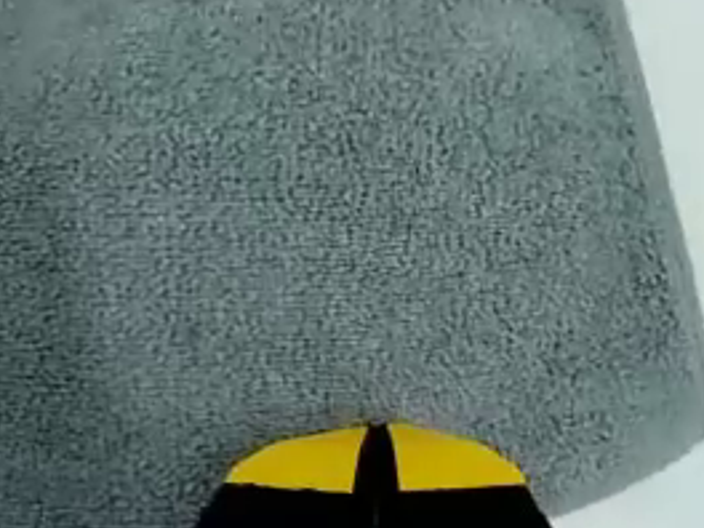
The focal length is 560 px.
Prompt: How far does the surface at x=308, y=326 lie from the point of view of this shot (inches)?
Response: 4.8 in.

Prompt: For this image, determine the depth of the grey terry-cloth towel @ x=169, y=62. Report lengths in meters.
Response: 0.122 m.

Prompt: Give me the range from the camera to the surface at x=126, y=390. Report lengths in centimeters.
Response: 11.3 cm.

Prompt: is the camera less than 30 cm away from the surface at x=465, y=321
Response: Yes.

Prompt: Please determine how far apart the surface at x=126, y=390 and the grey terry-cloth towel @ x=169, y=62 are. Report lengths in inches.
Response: 3.0 in.

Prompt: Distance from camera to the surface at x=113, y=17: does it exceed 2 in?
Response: Yes.

